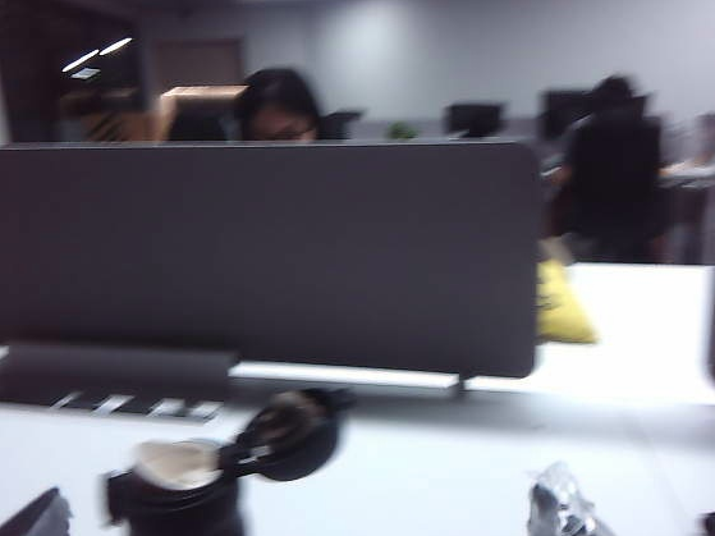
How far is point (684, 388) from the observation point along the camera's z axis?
0.816 meters

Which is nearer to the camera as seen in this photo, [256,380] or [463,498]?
[463,498]

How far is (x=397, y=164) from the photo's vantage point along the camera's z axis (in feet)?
2.398

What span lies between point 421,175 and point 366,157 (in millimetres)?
73

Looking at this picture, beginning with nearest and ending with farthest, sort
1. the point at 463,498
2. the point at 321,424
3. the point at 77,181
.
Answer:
the point at 321,424 → the point at 463,498 → the point at 77,181

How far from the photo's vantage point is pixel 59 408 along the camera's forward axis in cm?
77.9

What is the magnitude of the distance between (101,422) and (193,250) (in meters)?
0.251

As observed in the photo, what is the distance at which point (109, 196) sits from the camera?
0.809 meters

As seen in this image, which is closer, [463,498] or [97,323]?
[463,498]

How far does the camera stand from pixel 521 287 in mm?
750

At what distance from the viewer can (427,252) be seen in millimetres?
756

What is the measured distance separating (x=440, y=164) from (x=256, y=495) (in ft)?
1.425

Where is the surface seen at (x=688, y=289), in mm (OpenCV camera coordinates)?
(705, 46, 1250)

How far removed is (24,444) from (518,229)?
0.652m

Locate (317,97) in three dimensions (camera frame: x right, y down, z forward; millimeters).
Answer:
(-98, -422, 1438)

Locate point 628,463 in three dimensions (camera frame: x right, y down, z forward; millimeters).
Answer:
(297, 214, 645)

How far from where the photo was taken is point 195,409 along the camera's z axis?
0.769m

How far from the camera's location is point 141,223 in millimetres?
813

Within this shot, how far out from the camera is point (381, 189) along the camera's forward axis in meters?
0.743

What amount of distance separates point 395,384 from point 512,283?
223 millimetres

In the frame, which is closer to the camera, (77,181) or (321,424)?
(321,424)

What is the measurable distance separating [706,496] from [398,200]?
1.511 ft

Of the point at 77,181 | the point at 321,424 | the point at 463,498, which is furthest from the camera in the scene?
the point at 77,181
